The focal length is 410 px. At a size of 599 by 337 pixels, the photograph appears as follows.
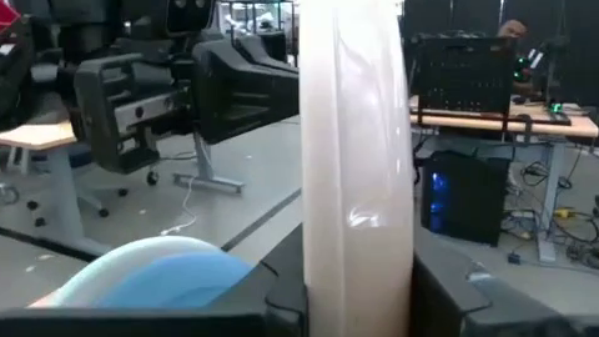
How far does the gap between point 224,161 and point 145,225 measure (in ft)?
4.289

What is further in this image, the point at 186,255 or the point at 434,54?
the point at 434,54

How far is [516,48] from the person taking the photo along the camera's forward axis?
1902 mm

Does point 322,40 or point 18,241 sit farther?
point 18,241

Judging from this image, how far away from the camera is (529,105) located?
228.8cm

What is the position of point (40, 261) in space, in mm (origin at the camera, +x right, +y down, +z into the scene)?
(-1466, 526, 2338)

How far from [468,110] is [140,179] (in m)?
2.674

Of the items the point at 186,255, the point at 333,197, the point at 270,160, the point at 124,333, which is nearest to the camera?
the point at 124,333

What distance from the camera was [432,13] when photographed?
3.578 meters

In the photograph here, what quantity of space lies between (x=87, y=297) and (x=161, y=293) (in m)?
0.057

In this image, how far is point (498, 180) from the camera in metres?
2.257

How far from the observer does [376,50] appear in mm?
75

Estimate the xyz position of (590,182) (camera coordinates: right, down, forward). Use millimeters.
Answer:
(2293, 113, 3076)

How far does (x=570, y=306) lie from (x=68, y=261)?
2628 mm

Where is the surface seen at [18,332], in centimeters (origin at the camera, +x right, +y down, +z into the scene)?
(-2.5, 1.4, 3.6)

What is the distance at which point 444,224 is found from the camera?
2.474 meters

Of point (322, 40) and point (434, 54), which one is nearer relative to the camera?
point (322, 40)

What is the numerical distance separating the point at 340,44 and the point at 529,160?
2547 mm

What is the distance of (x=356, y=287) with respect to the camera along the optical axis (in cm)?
6.9

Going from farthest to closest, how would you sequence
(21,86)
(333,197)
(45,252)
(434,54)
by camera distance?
(45,252)
(434,54)
(21,86)
(333,197)

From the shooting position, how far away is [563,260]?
7.184 ft

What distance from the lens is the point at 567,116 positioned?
208.4 cm

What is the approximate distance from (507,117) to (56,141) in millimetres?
2227
